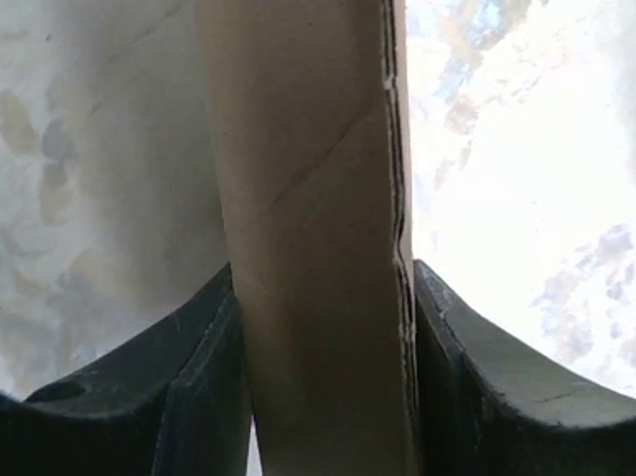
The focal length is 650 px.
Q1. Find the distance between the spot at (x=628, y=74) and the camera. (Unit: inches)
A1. Around 12.0 inches

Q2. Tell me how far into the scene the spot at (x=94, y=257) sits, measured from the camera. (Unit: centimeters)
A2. Around 21.1 centimeters

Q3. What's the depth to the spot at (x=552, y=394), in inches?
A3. Around 2.8 inches

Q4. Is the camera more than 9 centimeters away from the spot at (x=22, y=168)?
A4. Yes

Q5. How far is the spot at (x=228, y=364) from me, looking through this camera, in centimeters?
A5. Around 10.1 centimeters

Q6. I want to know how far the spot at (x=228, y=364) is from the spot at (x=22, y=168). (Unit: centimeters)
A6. Around 12.3 centimeters

